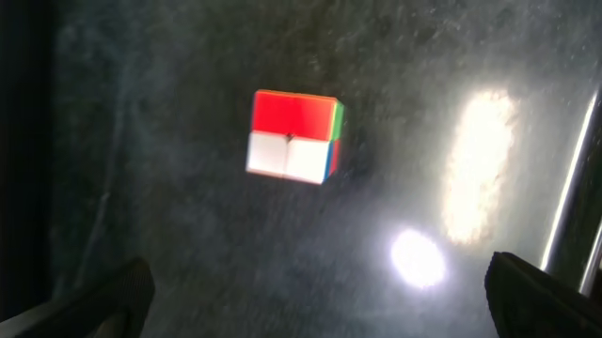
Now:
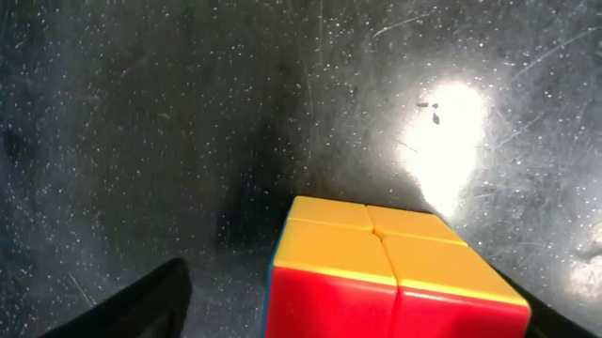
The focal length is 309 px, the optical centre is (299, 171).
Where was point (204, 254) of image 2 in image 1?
[221, 142]
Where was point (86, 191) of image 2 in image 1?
[169, 118]
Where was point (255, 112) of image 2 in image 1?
[238, 72]
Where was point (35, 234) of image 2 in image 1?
[148, 141]
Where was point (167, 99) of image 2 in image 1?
[202, 71]
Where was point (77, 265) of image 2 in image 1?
[166, 155]
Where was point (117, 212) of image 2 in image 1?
[182, 126]
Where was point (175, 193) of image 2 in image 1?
[207, 114]
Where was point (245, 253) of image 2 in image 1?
[239, 139]
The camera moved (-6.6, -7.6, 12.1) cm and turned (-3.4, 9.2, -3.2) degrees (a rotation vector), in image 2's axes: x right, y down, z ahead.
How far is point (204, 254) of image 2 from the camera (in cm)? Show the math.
Same point in image 1: (221, 142)
Lens distortion: small
Without the rotation = (221, 142) rotated by (3.4, -9.2, 3.2) degrees = (167, 115)
Disparity in y = 115 - 254 = -139 px
Pixels from centre = 115 - 171 = -56 px
Depth = (focal length × move down - pixels from centre × move ahead) / disparity = (309 × (-7.6) - (-56) × 12.1) / (-139) = (-2348.4 - (-677.6)) / (-139) = -1670.8 / (-139) = 12.0 cm
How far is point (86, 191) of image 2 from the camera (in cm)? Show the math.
Same point in image 1: (169, 118)
Lens distortion: small
Without the rotation = (169, 118) rotated by (3.4, -9.2, 3.2) degrees = (108, 84)
Disparity in y = 84 - 191 = -107 px
Pixels from centre = 84 - 171 = -87 px
Depth = (focal length × move down - pixels from centre × move ahead) / disparity = (309 × (-7.6) - (-87) × 12.1) / (-107) = (-2348.4 - (-1052.7)) / (-107) = -1295.7 / (-107) = 12.1 cm
